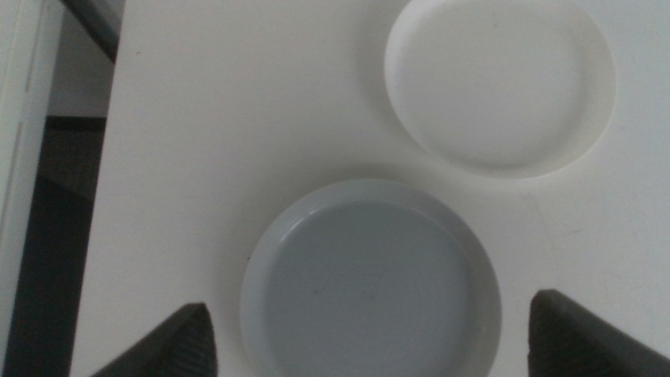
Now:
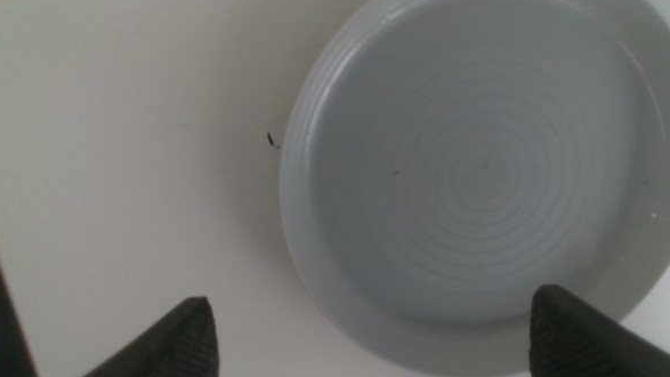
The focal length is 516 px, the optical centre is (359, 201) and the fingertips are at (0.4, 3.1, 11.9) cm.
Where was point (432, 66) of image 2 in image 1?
[343, 236]
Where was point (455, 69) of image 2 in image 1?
[356, 239]
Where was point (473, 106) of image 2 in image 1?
[365, 261]
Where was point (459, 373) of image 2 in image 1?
out of view
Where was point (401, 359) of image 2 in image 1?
out of view
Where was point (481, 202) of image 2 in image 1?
[367, 320]
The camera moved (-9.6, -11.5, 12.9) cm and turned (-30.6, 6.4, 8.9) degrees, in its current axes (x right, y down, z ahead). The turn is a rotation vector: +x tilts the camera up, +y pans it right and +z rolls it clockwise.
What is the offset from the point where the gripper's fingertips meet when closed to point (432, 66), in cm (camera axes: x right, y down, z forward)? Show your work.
In image 1: (343, 236)
Lens distortion: small
With the camera's turn undone = (343, 236) rotated by (30.6, -6.4, -8.9) degrees = (261, -51)
Disparity in x = 261 - 432 = -171 px
Pixels from centre = 261 - 359 = -98 px
Depth = (focal length × move right - pixels from centre × move ahead) / disparity = (516 × (-9.6) - (-98) × 12.9) / (-171) = (-4953.6 - (-1264.2)) / (-171) = -3689.4 / (-171) = 21.6 cm
Right of the camera = (x - centre x) × depth / focal length = (432 - 359) × 21.6 / 516 = 3.1 cm
Down from the camera = (y - centre y) × depth / focal length = (66 - 201) × 21.6 / 516 = -5.7 cm
Offset = (right, down, depth) - fingertips = (3.1, -5.7, 21.6) - (0.4, 3.1, 11.9) = (2.7, -8.8, 9.7) cm
Between the fingers? no
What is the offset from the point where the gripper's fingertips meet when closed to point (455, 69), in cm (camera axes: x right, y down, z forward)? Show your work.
In image 1: (356, 239)
Lens distortion: small
With the camera's turn undone = (356, 239) rotated by (30.6, -6.4, -8.9) degrees = (276, -50)
Disparity in x = 276 - 455 = -179 px
Pixels from centre = 276 - 359 = -83 px
Depth = (focal length × move right - pixels from centre × move ahead) / disparity = (516 × (-9.6) - (-83) × 12.9) / (-179) = (-4953.6 - (-1070.7)) / (-179) = -3882.9 / (-179) = 21.7 cm
Right of the camera = (x - centre x) × depth / focal length = (455 - 359) × 21.7 / 516 = 4.0 cm
Down from the camera = (y - centre y) × depth / focal length = (69 - 201) × 21.7 / 516 = -5.6 cm
Offset = (right, down, depth) - fingertips = (4.0, -5.6, 21.7) - (0.4, 3.1, 11.9) = (3.6, -8.7, 9.8) cm
Between the fingers? no
